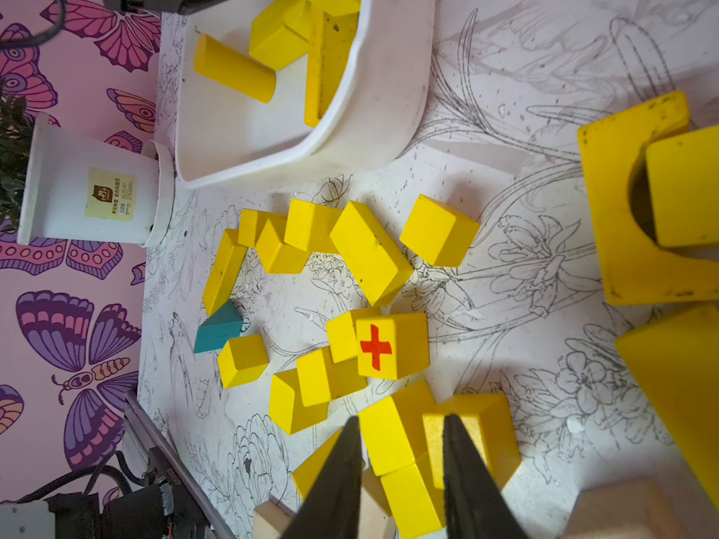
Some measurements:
1. Which way in the image should the yellow block at (704,365) be dragged so it ends up nearer the red-cross cube at (395,350), right or left?
Left
2. Would pushing the yellow block at (704,365) toward the gripper mean moving it rightward in the camera's view?
No
